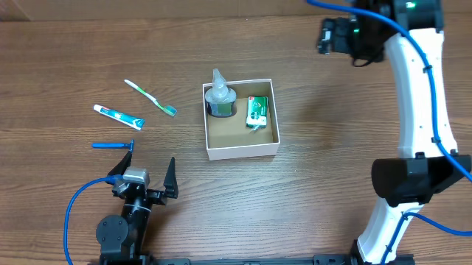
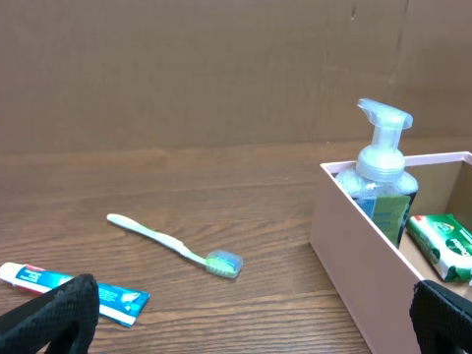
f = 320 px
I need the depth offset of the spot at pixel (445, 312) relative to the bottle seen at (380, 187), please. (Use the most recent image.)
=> -213 mm
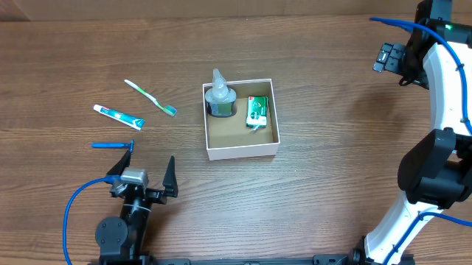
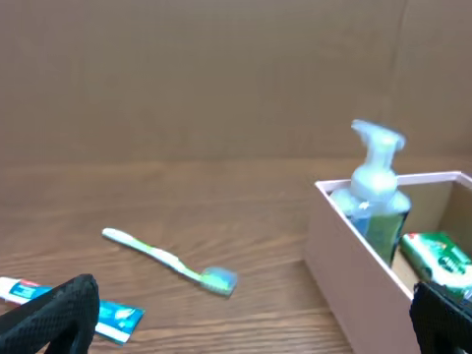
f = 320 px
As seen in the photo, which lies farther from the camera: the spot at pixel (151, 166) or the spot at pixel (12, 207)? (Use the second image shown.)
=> the spot at pixel (151, 166)
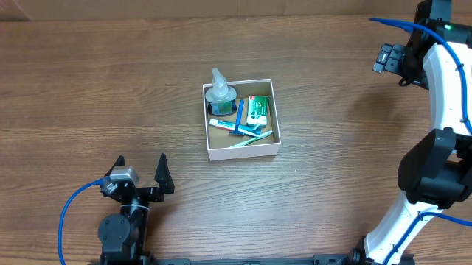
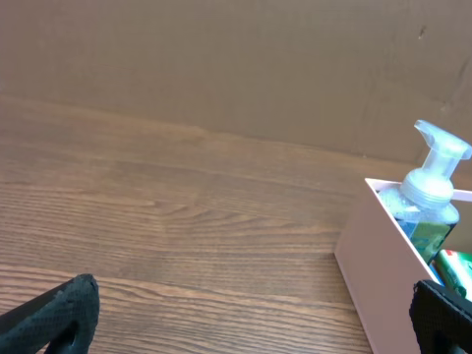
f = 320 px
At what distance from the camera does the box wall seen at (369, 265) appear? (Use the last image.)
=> 284 mm
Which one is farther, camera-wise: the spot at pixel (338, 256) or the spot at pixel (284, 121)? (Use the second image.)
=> the spot at pixel (284, 121)
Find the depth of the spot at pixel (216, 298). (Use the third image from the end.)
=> 325 mm
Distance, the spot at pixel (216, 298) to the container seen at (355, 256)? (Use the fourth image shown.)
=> 148 mm
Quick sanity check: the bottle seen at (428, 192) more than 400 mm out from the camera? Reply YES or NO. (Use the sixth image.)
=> NO
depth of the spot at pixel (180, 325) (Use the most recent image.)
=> 264 mm
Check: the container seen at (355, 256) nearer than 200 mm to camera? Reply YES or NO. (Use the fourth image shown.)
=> NO
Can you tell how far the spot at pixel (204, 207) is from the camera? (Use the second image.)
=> 441 mm
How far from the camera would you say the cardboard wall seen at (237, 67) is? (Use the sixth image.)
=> 553 mm
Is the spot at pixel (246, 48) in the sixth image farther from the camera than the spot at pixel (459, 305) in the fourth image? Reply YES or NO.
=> YES
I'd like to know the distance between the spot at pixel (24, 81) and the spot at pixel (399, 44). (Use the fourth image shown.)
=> 644 mm
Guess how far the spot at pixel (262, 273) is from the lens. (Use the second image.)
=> 333 mm
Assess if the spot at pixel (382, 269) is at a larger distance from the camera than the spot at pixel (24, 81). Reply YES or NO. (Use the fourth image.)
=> NO
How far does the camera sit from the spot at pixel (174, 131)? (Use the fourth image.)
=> 594 mm
